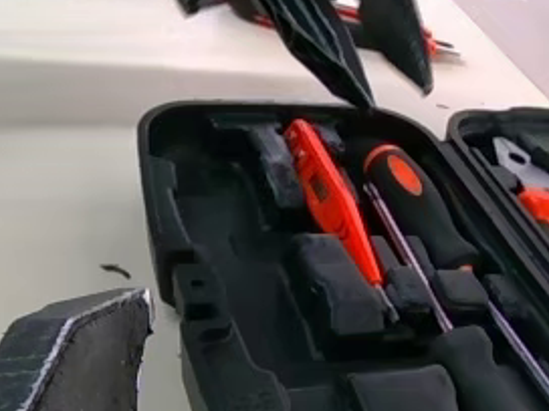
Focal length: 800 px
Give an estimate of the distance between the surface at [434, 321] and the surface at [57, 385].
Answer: 224 mm
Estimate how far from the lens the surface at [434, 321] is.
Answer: 280 mm
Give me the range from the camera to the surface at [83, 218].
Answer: 323 mm
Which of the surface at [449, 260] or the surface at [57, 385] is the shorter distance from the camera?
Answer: The surface at [57, 385]
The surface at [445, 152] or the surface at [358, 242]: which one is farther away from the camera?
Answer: The surface at [445, 152]
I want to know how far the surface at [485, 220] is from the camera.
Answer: 333 mm
